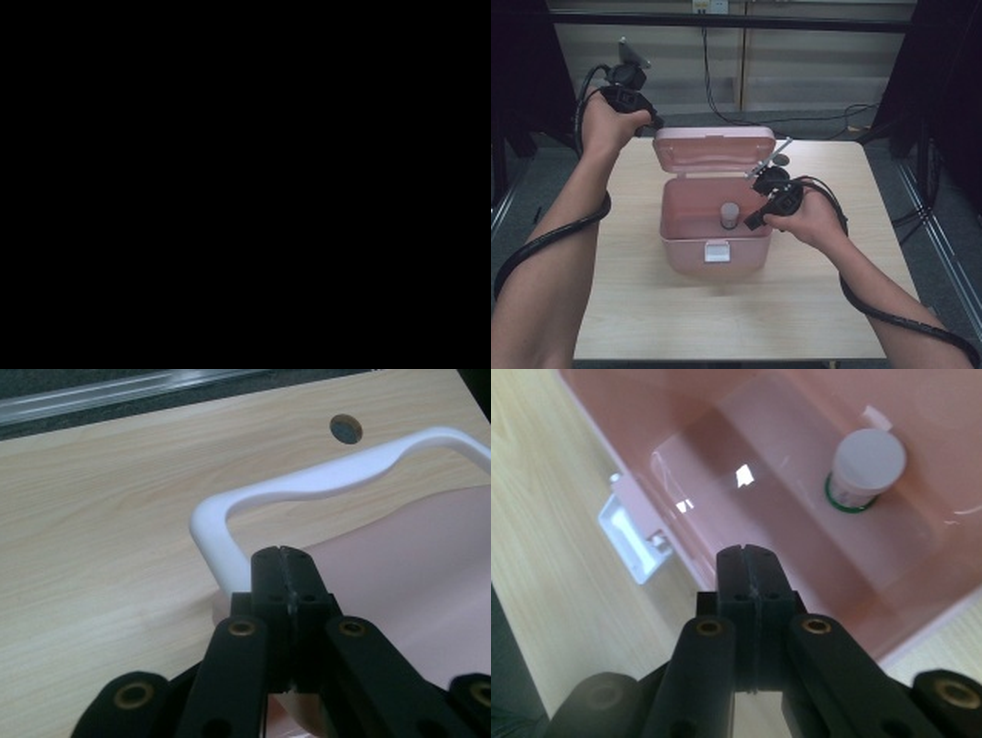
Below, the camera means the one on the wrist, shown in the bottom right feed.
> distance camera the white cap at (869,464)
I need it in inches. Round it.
approx. 8 inches
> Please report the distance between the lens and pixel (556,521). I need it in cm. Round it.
approx. 29 centimeters
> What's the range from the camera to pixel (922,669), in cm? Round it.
approx. 24 centimeters
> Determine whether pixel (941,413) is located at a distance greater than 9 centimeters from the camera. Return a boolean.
true
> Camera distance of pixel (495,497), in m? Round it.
approx. 0.30 meters
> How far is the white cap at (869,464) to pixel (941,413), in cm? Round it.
approx. 5 centimeters
